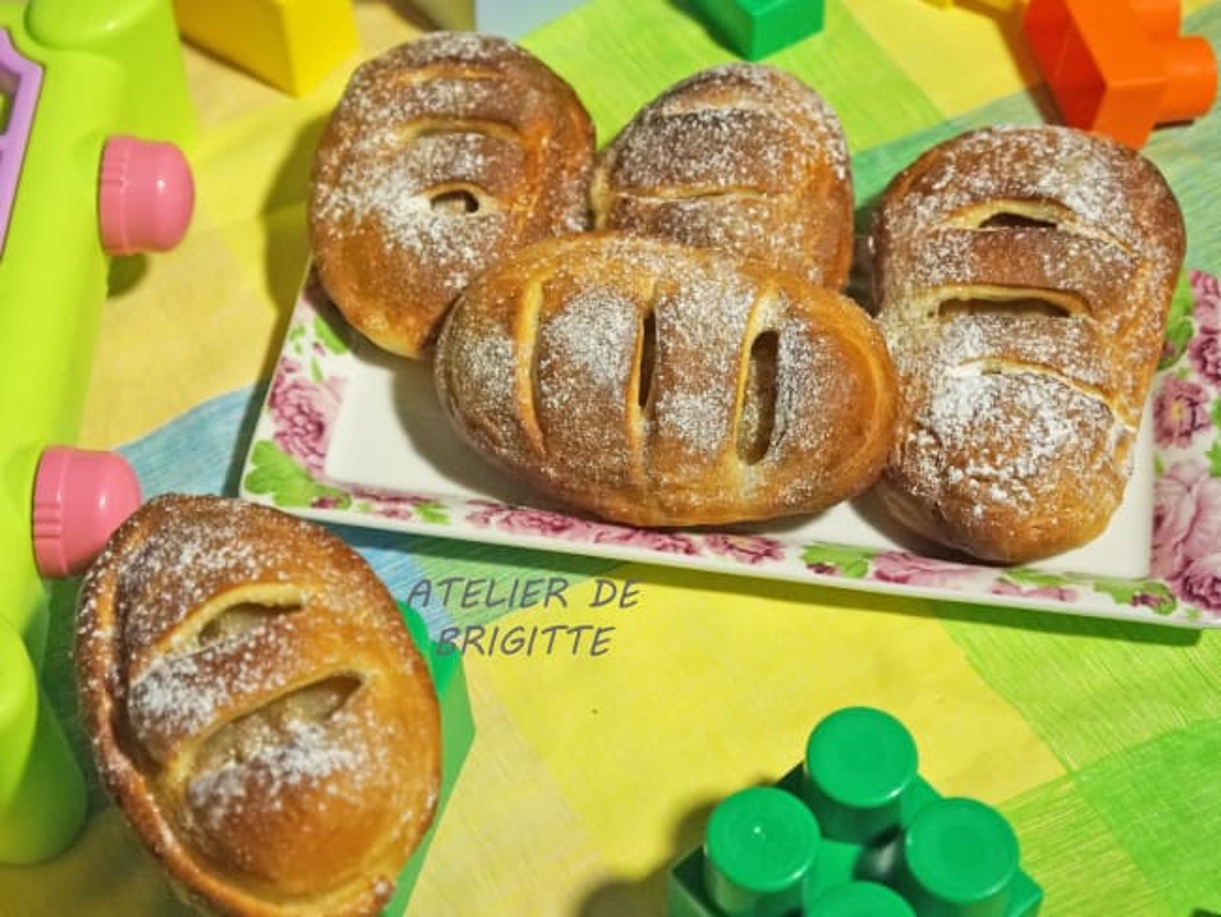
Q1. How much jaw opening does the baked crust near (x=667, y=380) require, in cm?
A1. 6.7 centimeters

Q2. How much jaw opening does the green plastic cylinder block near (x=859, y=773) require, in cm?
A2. 2.4 centimeters

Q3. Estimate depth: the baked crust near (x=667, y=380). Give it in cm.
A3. 55.4 centimeters

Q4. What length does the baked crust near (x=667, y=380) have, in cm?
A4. 11.1 centimeters

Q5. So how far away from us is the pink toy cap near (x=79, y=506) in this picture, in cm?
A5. 55.9 centimeters

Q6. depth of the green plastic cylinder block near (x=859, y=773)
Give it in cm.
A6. 50.0 centimeters

